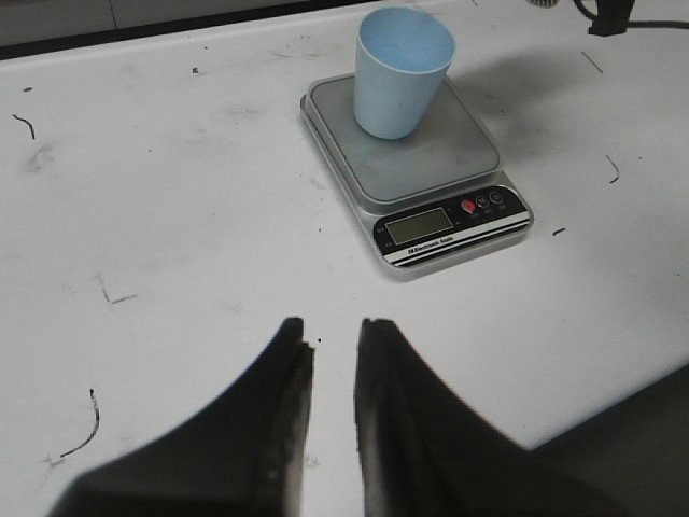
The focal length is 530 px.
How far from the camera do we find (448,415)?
0.268 feet

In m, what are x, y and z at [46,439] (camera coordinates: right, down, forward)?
(-0.183, 0.126, 0.325)

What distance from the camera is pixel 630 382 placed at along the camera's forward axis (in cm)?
40.1

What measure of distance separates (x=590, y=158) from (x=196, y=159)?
1.249 feet

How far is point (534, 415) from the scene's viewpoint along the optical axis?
37.7 centimetres

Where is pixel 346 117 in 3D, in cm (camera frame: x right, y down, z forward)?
(0.1, -10.2, 46.0)

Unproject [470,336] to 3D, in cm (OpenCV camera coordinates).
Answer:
(9.6, 7.8, 40.4)

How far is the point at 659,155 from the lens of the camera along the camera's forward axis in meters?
0.547

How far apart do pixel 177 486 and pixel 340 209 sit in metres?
0.398

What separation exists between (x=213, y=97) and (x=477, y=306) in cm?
30.8

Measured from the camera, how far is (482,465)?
0.068 metres

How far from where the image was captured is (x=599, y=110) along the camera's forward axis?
1.879 ft

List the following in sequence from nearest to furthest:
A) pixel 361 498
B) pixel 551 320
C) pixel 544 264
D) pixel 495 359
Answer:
pixel 361 498 → pixel 495 359 → pixel 551 320 → pixel 544 264

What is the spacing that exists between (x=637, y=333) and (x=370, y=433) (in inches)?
15.63

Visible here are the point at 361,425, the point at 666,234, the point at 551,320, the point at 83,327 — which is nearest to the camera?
the point at 361,425

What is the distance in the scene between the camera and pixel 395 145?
1.480 feet

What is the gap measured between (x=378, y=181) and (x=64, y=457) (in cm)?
28.6

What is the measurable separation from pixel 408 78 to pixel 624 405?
11.33 inches

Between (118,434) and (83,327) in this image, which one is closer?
(118,434)

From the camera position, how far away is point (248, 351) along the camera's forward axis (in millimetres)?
373

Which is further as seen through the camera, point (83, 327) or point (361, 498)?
point (83, 327)

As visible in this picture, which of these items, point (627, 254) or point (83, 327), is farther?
point (627, 254)

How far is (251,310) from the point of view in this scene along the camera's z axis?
1.281ft
